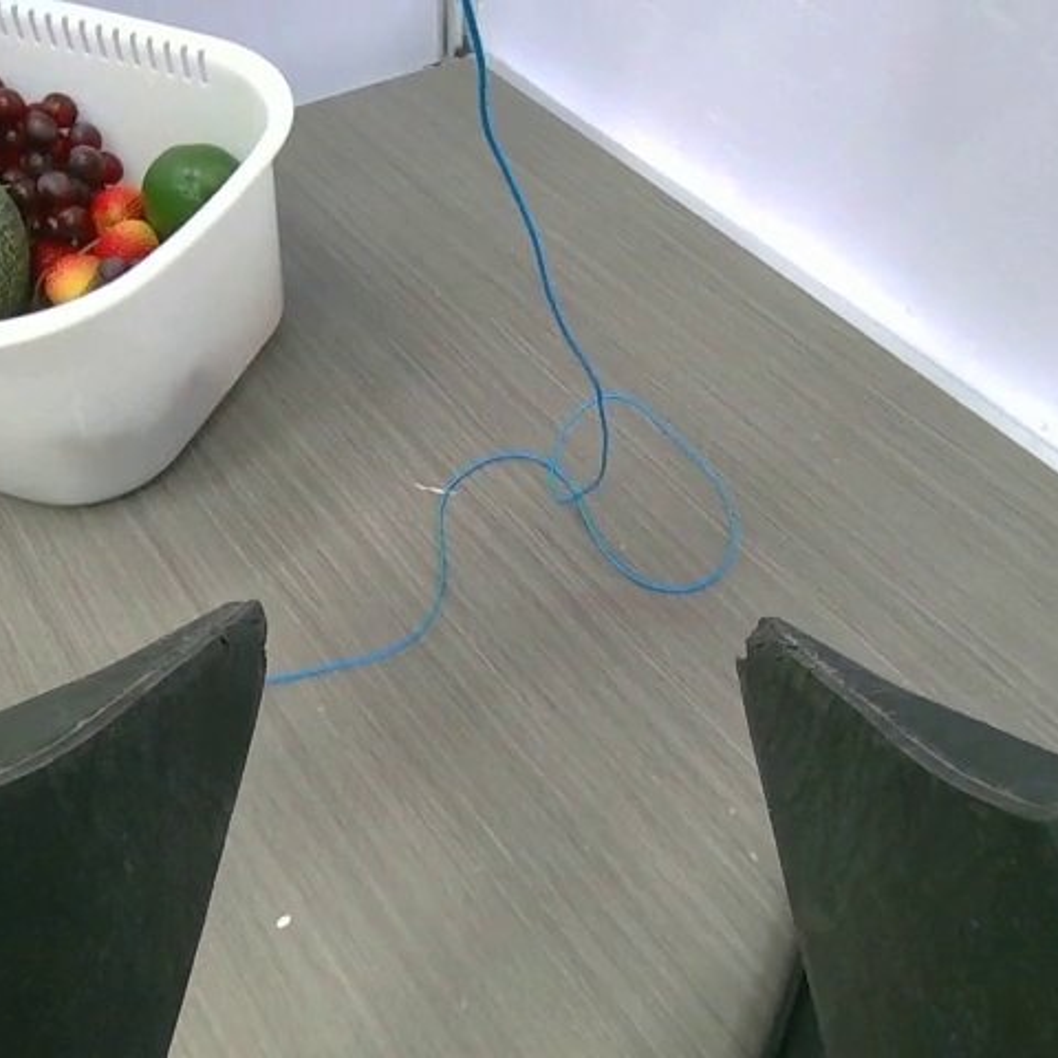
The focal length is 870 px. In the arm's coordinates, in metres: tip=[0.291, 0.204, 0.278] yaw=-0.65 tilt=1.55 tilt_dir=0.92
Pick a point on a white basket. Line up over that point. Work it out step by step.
White basket: at (58, 406)
Going straight down, the gripper lands at: (466, 968)
Gap right in the picture ≈ -0.203 m
Gap up in the picture ≈ 0.214 m
Picture right, in the arm's axes = (cos(yaw), sin(yaw)) = (cos(-0.65), sin(-0.65)) = (0.796, -0.605)
Picture up, in the arm's axes = (-sin(yaw), cos(yaw)) = (0.605, 0.796)
Move = gap right × picture right + gap up × picture up = -0.203 × (0.796, -0.605) + 0.214 × (0.605, 0.796) = (-0.032, 0.293) m
Target = tip + move = (0.291, 0.204) + (-0.032, 0.293) = (0.259, 0.497) m
Length of the move = √((-0.032)² + 0.293²) = 0.295 m
Lined up before the move (within 0.02 m)? 0.295 ≥ 0.02, so no
